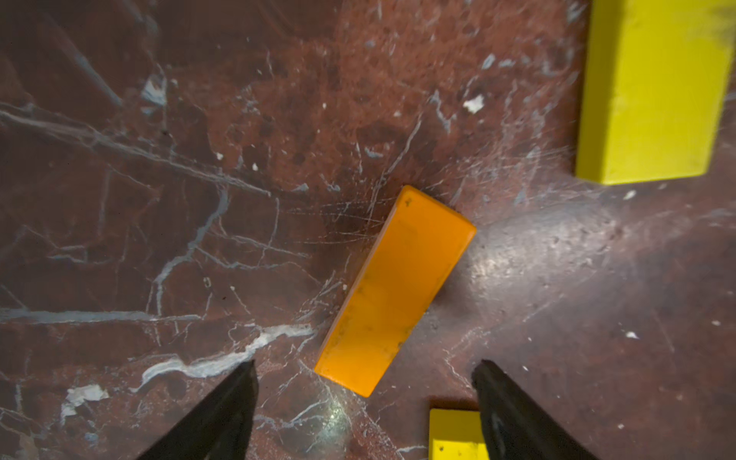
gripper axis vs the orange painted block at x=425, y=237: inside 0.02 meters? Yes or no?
No
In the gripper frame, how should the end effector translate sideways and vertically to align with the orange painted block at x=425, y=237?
Right 0.021 meters, up 0.043 meters
